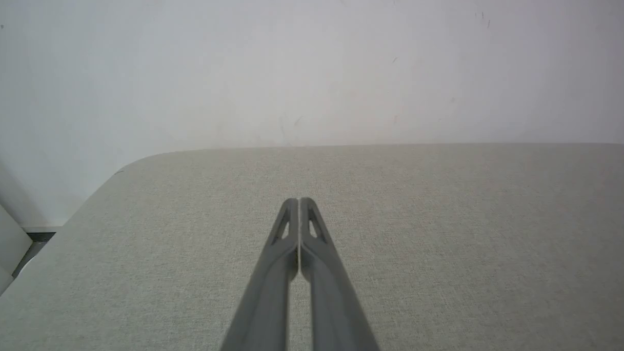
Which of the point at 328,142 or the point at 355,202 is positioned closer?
the point at 355,202

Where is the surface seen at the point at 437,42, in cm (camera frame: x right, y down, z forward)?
(25.2, -26.8, 49.7)

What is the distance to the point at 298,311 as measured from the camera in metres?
0.201

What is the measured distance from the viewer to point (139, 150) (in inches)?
24.06

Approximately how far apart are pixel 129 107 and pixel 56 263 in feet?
1.339

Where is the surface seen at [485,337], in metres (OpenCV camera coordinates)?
(0.126, 0.119, 0.182)

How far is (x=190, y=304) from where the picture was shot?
210mm

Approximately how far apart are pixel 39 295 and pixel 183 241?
0.440 feet

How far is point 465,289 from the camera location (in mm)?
209

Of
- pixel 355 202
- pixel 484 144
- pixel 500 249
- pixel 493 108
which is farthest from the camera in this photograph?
pixel 493 108

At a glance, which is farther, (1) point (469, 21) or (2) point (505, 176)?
(1) point (469, 21)

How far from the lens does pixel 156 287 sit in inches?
8.71

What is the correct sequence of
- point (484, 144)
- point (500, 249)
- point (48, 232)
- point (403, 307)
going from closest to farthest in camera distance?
point (403, 307) → point (500, 249) → point (484, 144) → point (48, 232)

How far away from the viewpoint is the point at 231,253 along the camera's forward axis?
0.248 meters

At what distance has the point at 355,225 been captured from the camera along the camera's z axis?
271 mm

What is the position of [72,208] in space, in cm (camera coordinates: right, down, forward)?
(-70.6, 9.7, 70.8)

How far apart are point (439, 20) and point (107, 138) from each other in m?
0.777

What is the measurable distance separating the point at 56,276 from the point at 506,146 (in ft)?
2.098

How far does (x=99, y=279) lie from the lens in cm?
23.0

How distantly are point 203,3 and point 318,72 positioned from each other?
0.246 meters

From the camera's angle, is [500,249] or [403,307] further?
[500,249]

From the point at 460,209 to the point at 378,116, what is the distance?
1.153 feet

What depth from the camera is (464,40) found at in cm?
49.7
